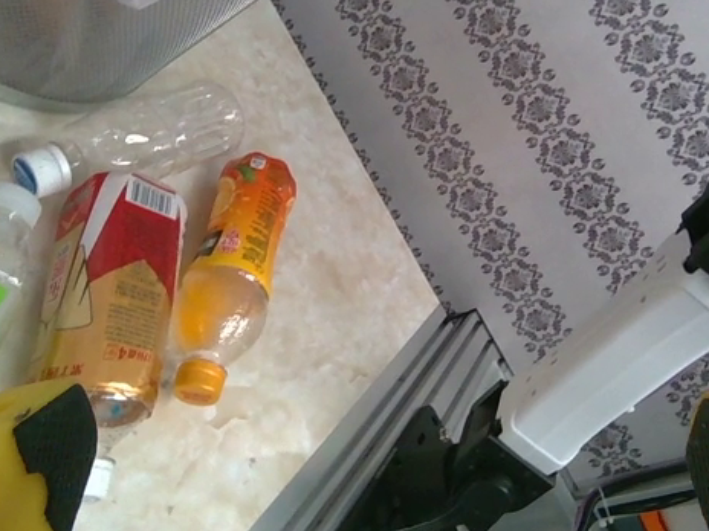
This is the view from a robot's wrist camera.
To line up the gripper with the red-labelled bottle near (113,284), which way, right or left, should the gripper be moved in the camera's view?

Left.

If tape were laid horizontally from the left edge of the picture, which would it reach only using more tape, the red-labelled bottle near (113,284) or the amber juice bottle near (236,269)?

The amber juice bottle.

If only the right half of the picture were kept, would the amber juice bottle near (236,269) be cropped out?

Yes.

